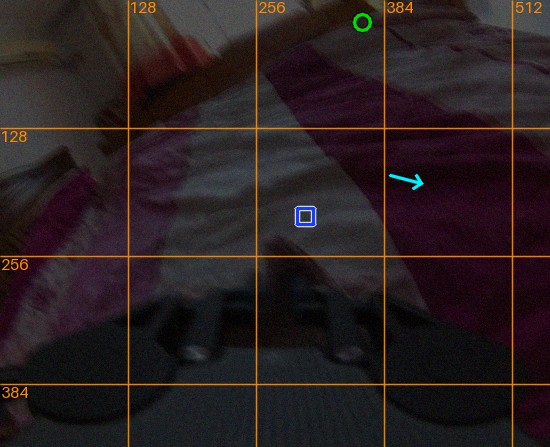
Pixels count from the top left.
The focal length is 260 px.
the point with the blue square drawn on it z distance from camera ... 26.4 centimeters
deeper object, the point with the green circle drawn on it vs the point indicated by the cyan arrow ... The point with the green circle drawn on it
